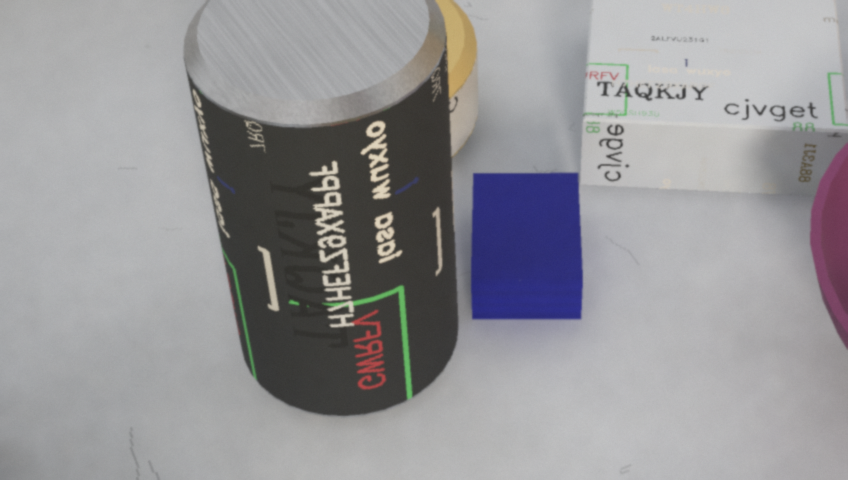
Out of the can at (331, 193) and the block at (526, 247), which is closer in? The can
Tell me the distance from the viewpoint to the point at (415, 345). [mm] 439 millimetres
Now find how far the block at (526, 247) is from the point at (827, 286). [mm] 96 millimetres
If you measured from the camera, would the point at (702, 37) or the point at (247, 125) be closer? The point at (247, 125)
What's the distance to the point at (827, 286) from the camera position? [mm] 418 millimetres
